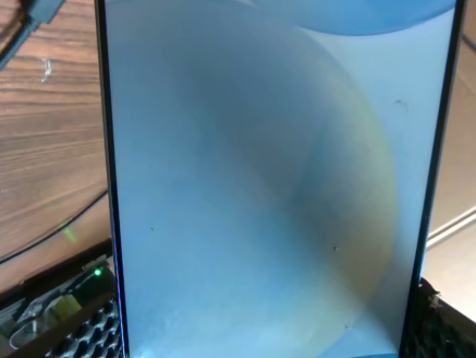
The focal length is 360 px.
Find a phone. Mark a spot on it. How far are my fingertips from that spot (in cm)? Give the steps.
Where the fingertips would meet: pixel (248, 312), depth ≈ 9.5 cm
Phone: pixel (278, 86), depth ≈ 7.4 cm
Forward = object depth − fingertip depth = 7.4 − 9.5 = -2.1 cm
Right of the fingertips ≈ 0.7 cm
Down from the fingertips ≈ -5.5 cm
Total distance = √(forward² + right² + down²) = √((-2.1)² + 0.7² + (-5.5)²) = 5.9 cm
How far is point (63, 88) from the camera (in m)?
0.208
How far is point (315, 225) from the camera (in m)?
0.084
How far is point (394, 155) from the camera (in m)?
0.078
